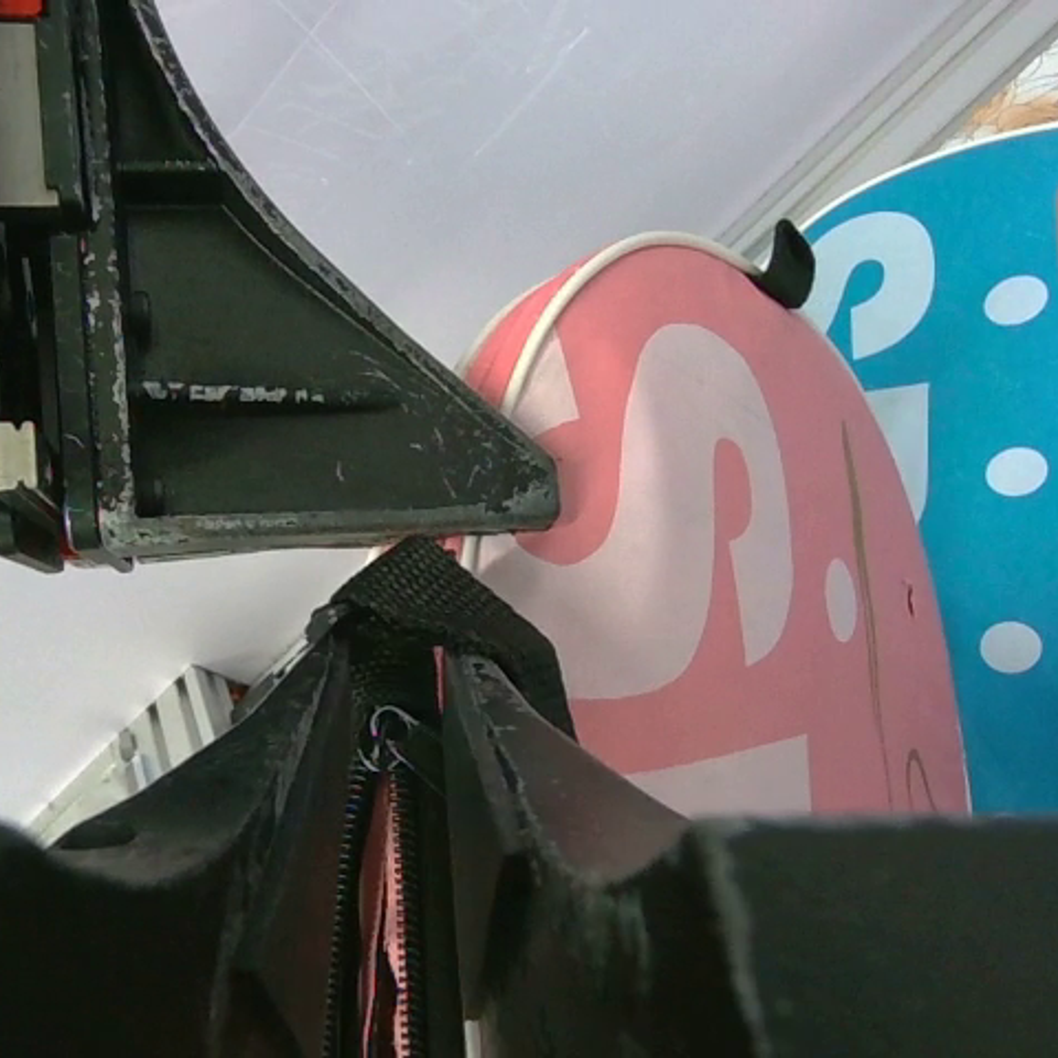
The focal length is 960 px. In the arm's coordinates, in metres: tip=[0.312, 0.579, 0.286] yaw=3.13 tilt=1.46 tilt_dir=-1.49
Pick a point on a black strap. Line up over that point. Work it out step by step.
Black strap: at (413, 607)
Spot straight below the gripper: (394, 656)
Offset right in the image ≈ 0.006 m
Offset up in the image ≈ 0.006 m
Image right, in the arm's axes = (cos(yaw), sin(yaw)) = (cos(3.13), sin(3.13)) = (-1.000, 0.012)
Image up, in the arm's axes = (-sin(yaw), cos(yaw)) = (-0.012, -1.000)
Move = offset right × image right + offset up × image up = 0.006 × (-1.000, 0.012) + 0.006 × (-0.012, -1.000) = (-0.006, -0.006) m
Target = tip + move = (0.312, 0.579) + (-0.006, -0.006) = (0.306, 0.573) m
Distance to move = √((-0.006)² + (-0.006)²) = 0.008 m
Lined up before the move (within 0.02 m)? 0.008 < 0.02, so yes
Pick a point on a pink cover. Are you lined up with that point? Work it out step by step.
Pink cover: at (724, 589)
Spot straight below the gripper: (394, 656)
Offset right in the image ≈ 0.031 m
Offset up in the image ≈ 0.031 m
Image right, in the arm's axes = (cos(yaw), sin(yaw)) = (cos(3.13), sin(3.13)) = (-1.000, 0.012)
Image up, in the arm's axes = (-sin(yaw), cos(yaw)) = (-0.012, -1.000)
Move = offset right × image right + offset up × image up = 0.031 × (-1.000, 0.012) + 0.031 × (-0.012, -1.000) = (-0.031, -0.031) m
Target = tip + move = (0.312, 0.579) + (-0.031, -0.031) = (0.281, 0.548) m
Distance to move = √((-0.031)² + (-0.031)²) = 0.044 m
Lined up (within 0.02 m)? 0.044 ≥ 0.02, so no
